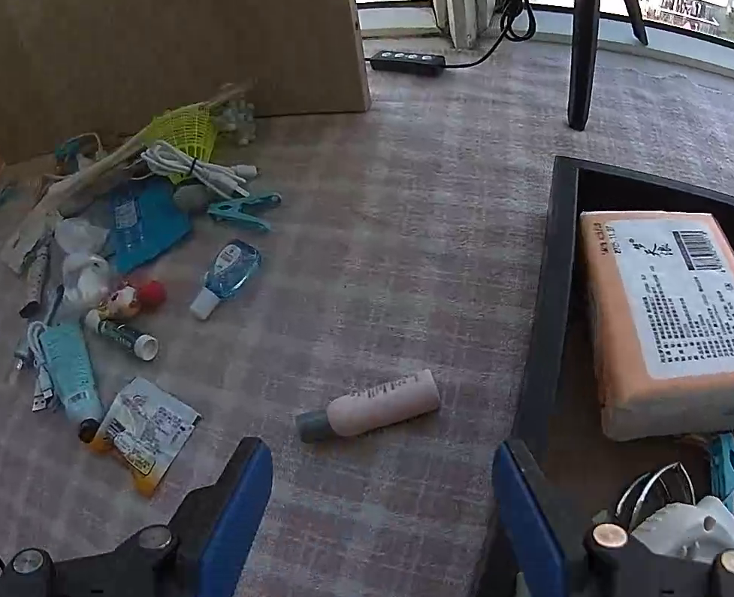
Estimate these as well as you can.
Operator: From this vantage point, how far off is the spot at (657, 528)? [mm] Leave out the unit.
Robot: 115
Operator: Roughly how far is the spot at (472, 310) from the spot at (229, 252) in the actual scene? [mm] Leave out the unit.
Robot: 153
Operator: Find the distance between the spot at (15, 446) and the spot at (699, 241). [mm] Leave out the unit.
Robot: 461
Operator: Where along the depth axis is the spot at (15, 446), counting from the camera? [mm] Leave out the unit.
Robot: 262
Operator: When you look at this photo, can you tell me which of the two, the spot at (487, 319) or the spot at (699, 241), is positioned farther away from the camera that took it?
Robot: spot at (487, 319)
